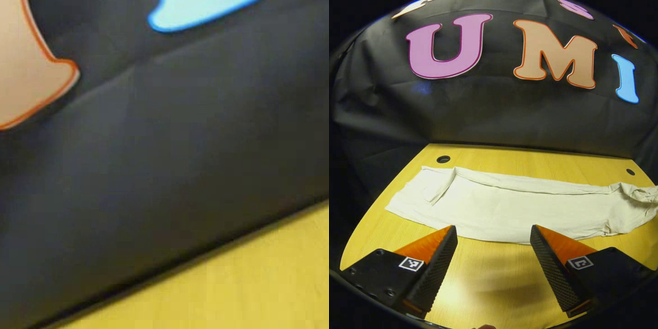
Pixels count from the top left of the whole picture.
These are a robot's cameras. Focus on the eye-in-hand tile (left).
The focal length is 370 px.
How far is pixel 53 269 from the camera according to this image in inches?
20.76

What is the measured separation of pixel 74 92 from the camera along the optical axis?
0.454m

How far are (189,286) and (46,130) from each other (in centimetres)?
30.1

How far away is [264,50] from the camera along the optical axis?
416 millimetres

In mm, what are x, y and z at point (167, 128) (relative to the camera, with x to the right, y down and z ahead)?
(2, -50, 453)

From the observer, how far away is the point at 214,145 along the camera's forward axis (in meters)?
0.451

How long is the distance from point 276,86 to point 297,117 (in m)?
0.052

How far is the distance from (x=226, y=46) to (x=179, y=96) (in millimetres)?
87

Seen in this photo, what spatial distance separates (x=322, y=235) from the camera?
0.389m

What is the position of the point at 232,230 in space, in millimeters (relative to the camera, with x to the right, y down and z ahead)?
(95, 104, 487)

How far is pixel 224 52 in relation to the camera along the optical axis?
1.390 ft

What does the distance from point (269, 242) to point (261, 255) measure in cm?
2.9

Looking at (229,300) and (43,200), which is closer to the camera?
(229,300)

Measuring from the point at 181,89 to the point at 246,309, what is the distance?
29.8 centimetres

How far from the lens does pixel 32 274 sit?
20.95 inches

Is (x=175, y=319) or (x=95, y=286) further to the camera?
(x=95, y=286)

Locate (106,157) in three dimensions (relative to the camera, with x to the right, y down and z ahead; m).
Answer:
(-0.077, -0.013, 0.470)

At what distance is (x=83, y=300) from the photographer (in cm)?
54.1

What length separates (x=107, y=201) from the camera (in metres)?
0.486

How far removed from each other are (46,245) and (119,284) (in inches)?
5.25
